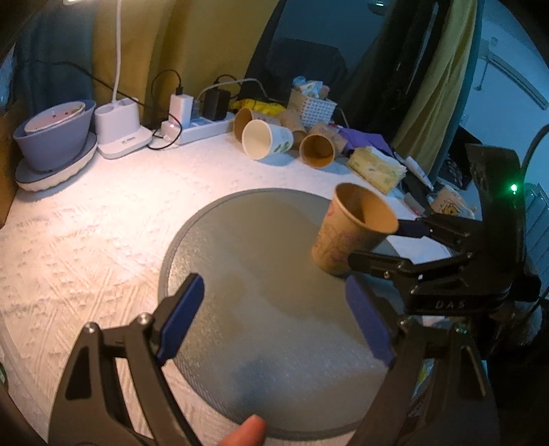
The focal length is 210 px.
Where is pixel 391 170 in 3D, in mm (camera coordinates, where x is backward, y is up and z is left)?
(-390, 114, -253)

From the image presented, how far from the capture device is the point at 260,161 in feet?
1.212

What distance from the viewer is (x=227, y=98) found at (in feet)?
1.227

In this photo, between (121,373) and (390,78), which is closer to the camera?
(121,373)

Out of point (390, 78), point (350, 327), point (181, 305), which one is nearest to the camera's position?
point (181, 305)

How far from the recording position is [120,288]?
143mm

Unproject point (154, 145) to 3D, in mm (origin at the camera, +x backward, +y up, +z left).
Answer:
(-316, 139, 212)

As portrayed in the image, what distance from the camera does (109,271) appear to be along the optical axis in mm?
149

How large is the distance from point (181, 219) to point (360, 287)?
0.196 meters

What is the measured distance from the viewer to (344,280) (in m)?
0.221

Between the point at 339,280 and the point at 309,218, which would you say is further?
the point at 309,218

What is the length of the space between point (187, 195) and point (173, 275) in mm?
119

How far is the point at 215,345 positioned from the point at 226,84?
0.457 meters

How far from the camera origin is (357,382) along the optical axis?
5.42 inches

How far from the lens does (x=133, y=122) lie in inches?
11.42

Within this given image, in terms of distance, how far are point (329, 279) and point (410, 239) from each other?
22.3cm

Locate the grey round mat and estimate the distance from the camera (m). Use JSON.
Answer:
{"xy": [240, 240], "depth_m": 0.224}

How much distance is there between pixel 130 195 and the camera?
221 mm
